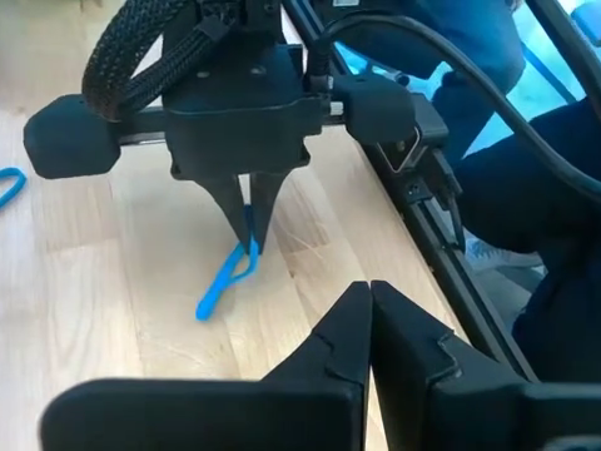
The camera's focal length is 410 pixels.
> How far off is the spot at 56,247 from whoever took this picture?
25.3 centimetres
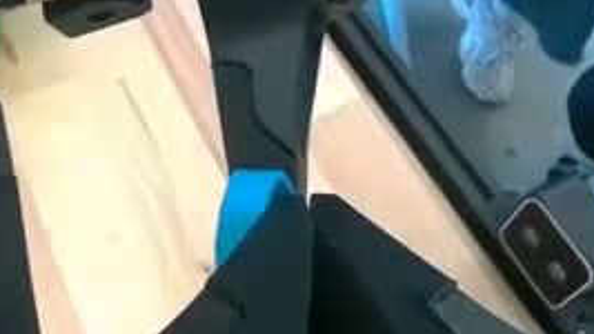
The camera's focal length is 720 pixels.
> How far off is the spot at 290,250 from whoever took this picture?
8.6 centimetres
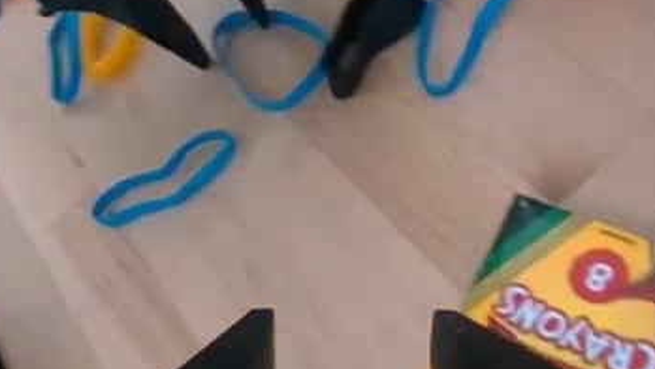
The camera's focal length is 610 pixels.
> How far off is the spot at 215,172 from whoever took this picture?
28.4 centimetres
